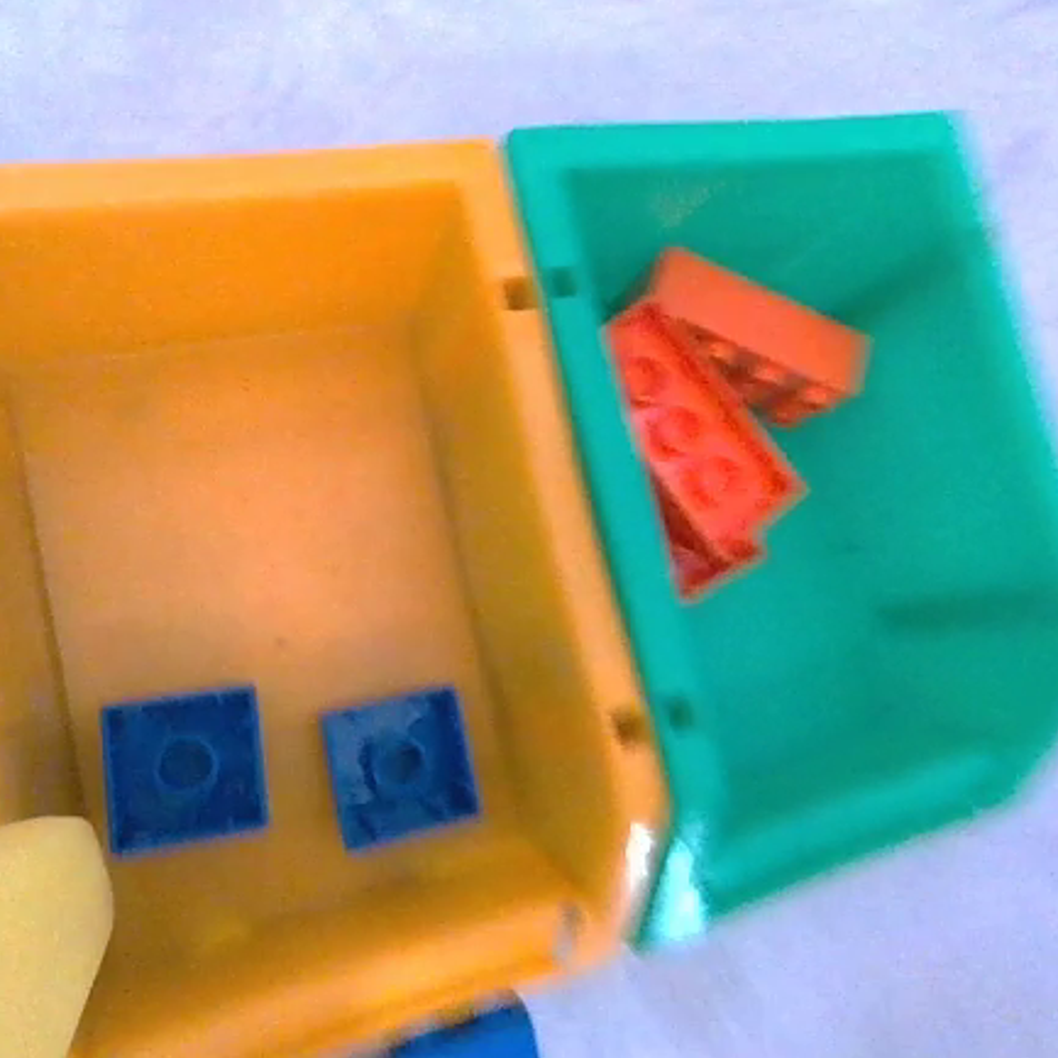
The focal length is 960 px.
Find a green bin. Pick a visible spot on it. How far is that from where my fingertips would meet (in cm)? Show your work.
Where the fingertips would meet: pixel (585, 866), depth ≈ 9.3 cm
Green bin: pixel (910, 648), depth ≈ 28.0 cm
Forward = object depth - fingertip depth = 28.0 - 9.3 = 18.7 cm
Right of the fingertips ≈ 9.7 cm
Down from the fingertips ≈ 0.7 cm
Total distance = √(forward² + right² + down²) = √(18.7² + 9.7² + 0.7²) = 21.1 cm
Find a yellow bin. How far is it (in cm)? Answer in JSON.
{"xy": [226, 282], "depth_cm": 20.9}
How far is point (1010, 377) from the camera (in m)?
0.230
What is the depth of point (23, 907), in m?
0.080
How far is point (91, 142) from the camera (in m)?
0.247
